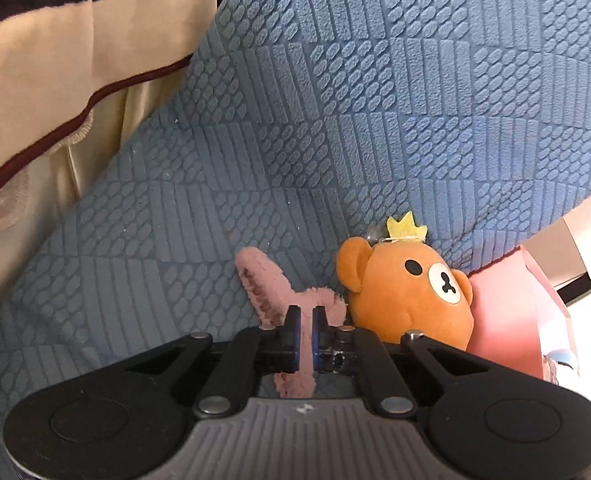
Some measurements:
Looking at this photo, what's the depth of the blue cushion near (348, 126), in centimetres? Answer: 25.7
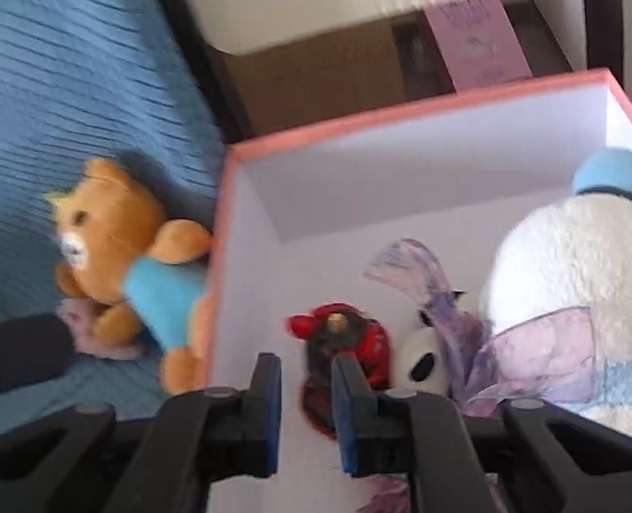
Looking at this photo, what's the depth of the white plush snowman near (597, 285), in centimetres? Answer: 27.4
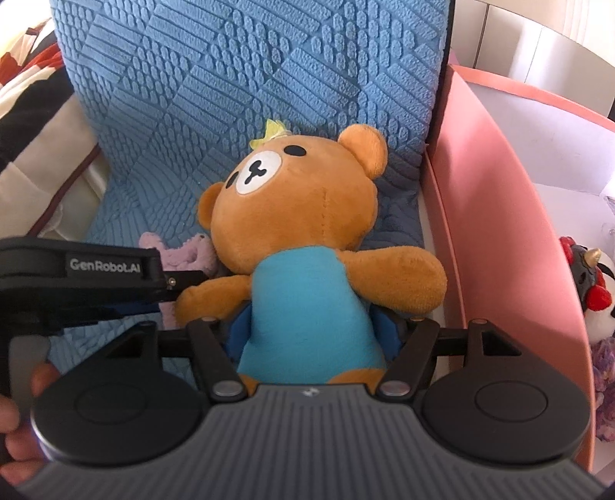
Looking at this photo, what's the depth of the spot at (372, 147), in centimetres? Answer: 15.6
